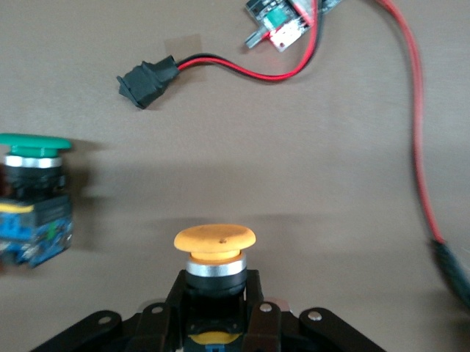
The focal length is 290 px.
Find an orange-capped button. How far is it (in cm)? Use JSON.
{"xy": [214, 254], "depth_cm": 12.6}
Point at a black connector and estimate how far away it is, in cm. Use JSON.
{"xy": [142, 81], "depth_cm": 17.4}
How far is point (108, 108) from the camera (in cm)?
18.8
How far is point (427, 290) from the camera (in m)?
0.195
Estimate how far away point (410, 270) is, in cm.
19.4
